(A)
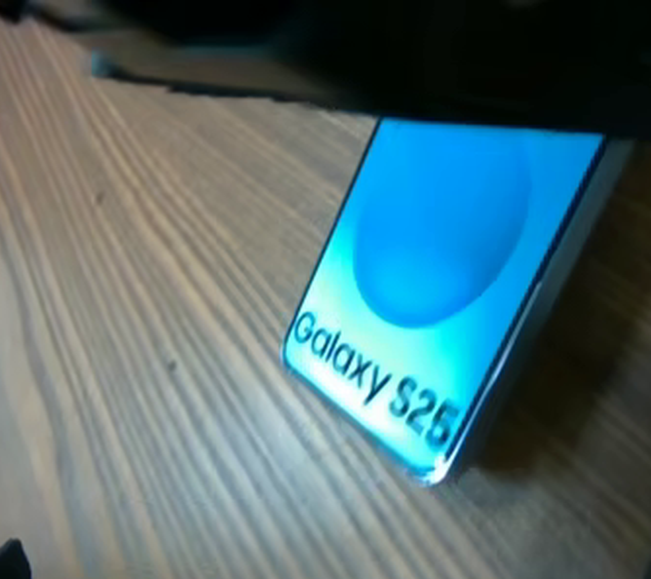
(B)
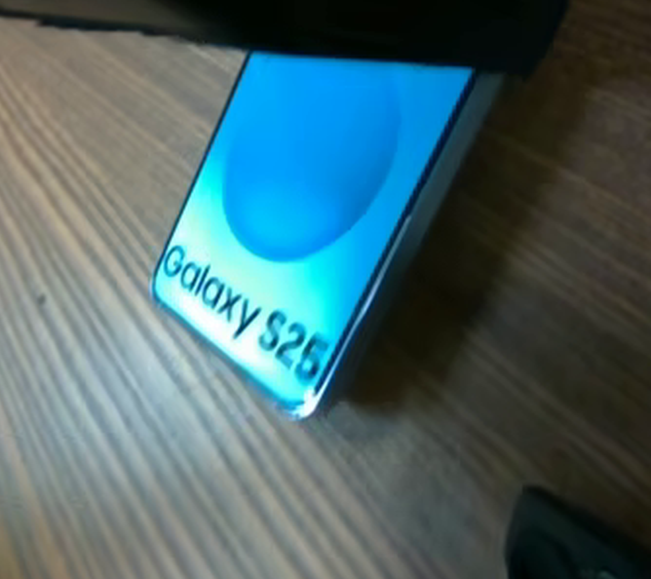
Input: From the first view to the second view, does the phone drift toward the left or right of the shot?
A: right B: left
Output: B
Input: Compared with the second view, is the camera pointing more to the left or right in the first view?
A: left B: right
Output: A
